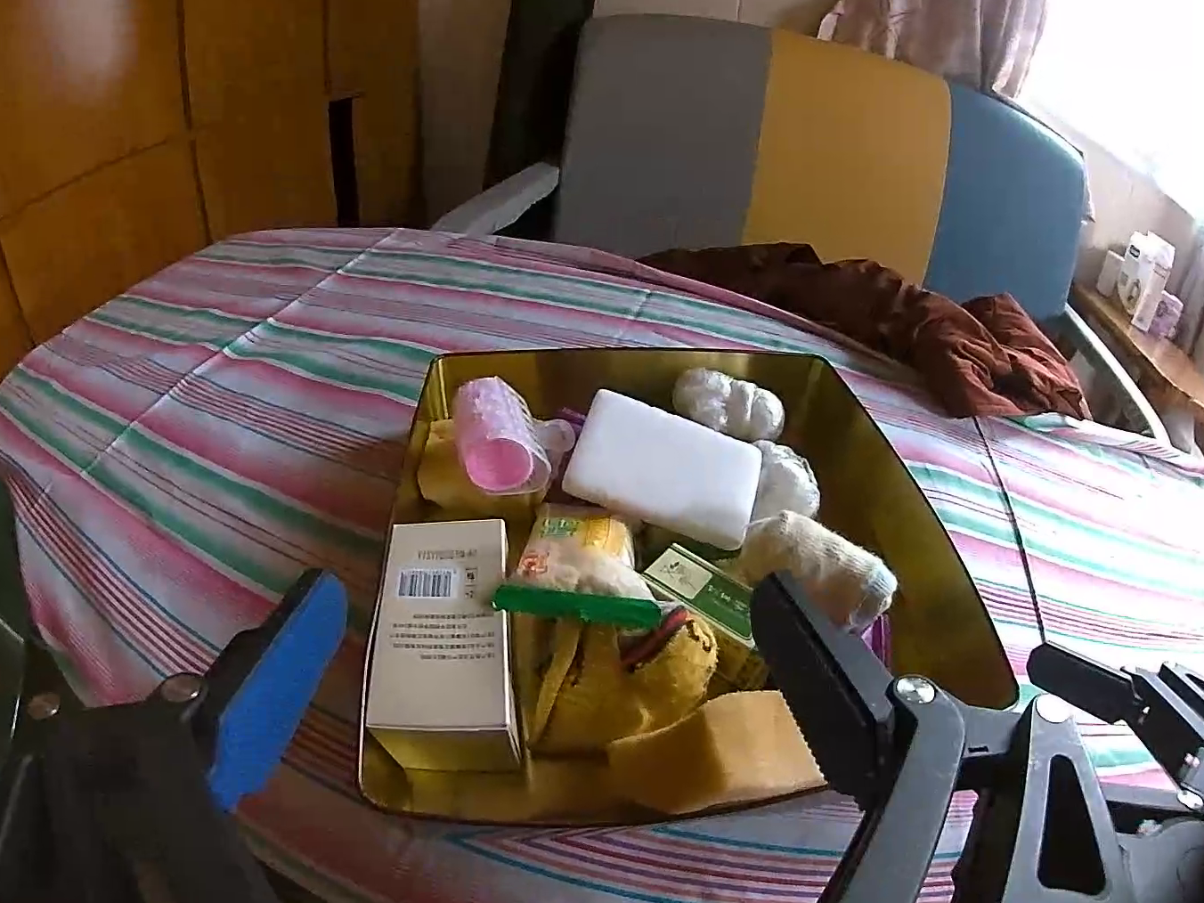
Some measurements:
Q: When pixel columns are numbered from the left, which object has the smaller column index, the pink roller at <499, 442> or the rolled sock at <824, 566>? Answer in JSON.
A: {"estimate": "the pink roller"}
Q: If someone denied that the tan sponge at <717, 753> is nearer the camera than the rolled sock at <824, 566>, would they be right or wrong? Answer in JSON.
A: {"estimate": "wrong"}
